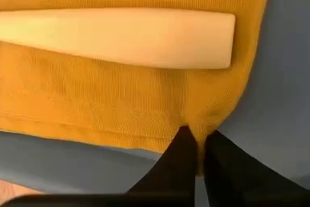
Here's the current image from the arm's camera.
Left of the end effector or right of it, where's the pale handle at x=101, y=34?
left

